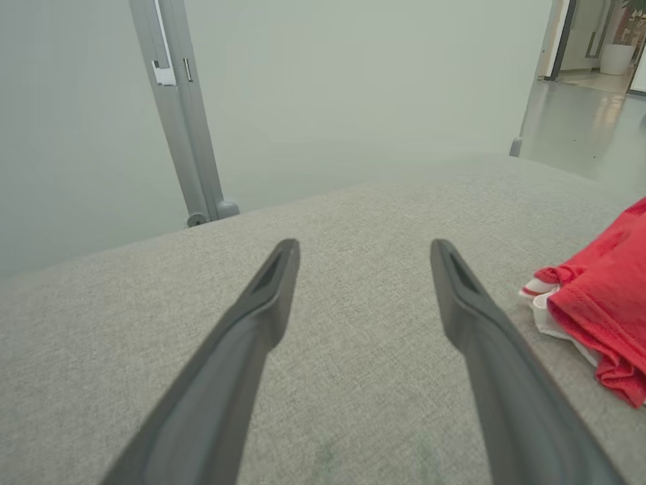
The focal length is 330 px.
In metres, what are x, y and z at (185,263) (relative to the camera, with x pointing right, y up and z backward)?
(-0.118, -0.018, -0.294)

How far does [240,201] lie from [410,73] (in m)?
0.49

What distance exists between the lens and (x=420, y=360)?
0.20 meters

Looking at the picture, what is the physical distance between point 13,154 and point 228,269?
43.6 centimetres

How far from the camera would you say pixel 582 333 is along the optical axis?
18.8cm

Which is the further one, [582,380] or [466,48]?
[466,48]

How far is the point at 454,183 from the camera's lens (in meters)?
0.43

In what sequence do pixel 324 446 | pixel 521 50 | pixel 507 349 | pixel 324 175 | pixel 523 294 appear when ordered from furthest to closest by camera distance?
pixel 521 50, pixel 324 175, pixel 523 294, pixel 324 446, pixel 507 349

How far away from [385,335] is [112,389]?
0.16m

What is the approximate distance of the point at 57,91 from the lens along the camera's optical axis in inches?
18.49

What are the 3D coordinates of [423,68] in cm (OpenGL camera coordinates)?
(23.8, 41.5, -74.6)

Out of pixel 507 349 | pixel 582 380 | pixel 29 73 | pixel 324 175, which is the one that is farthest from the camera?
pixel 324 175

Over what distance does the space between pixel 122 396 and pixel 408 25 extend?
798mm

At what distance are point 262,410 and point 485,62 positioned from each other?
0.98 metres

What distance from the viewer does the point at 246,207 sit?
2.322 feet

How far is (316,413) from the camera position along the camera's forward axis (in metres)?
0.17

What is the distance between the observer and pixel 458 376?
0.18m

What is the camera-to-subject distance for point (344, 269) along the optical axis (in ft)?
0.89

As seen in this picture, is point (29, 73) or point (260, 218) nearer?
point (260, 218)

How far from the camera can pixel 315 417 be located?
172 millimetres

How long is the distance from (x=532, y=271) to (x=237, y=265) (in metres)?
0.25

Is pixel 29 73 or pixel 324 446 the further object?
pixel 29 73

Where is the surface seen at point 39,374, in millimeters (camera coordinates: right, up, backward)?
(-167, -78, -202)
